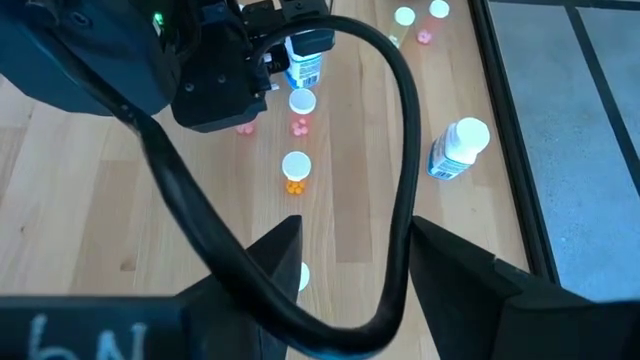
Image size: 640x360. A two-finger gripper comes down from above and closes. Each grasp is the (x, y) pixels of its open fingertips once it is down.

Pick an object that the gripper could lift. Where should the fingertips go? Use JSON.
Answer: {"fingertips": [[430, 139], [487, 154]]}

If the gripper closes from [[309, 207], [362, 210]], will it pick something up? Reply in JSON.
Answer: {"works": false, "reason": "misses"}

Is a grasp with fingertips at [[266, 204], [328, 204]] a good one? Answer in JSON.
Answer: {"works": false, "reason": "slips"}

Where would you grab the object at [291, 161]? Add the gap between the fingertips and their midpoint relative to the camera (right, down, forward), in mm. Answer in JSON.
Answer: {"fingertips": [[273, 177], [318, 177]], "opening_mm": 45, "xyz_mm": [-22, 0, 326]}

